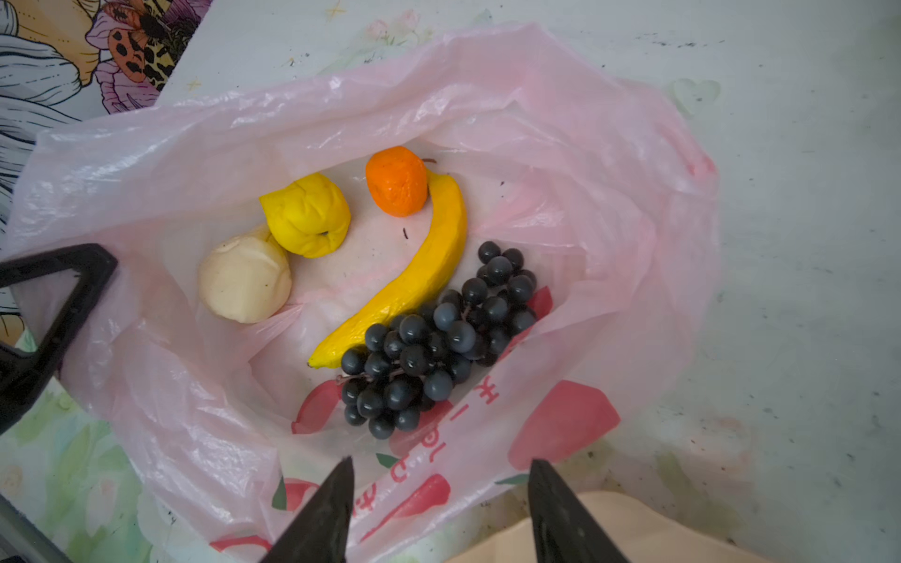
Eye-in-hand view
Which way is the lemon near (308, 212) from the gripper, left or right?
A) right B) left
B
Would the plastic bag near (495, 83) remain out ahead of the end effector after it moves 13 in forward?
A) Yes B) No
B
From the tips of the fingers, how far forward along the approach axis is the lemon near (308, 212)?
A) 7.3 in B) 14.0 in C) 3.8 in
A
Find the left/right offset of the plastic bag relative to the tips of the gripper.
A) 1.3 in to the right B) 1.3 in to the left
A
